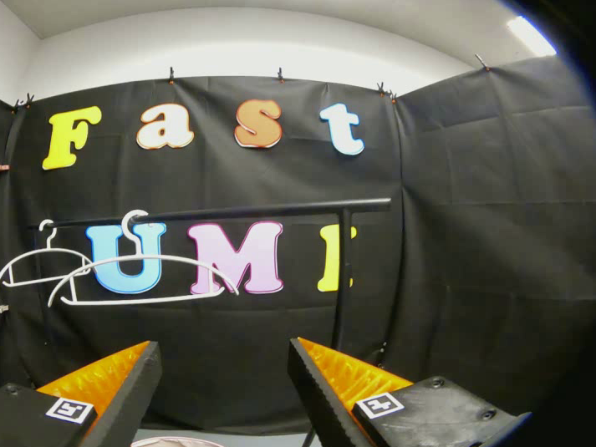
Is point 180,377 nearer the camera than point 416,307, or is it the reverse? Point 180,377
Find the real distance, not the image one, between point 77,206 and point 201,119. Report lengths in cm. Approximately 65.8 centimetres
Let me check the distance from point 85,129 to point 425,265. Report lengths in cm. Approximately 156.9 centimetres
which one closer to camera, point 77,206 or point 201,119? Point 77,206
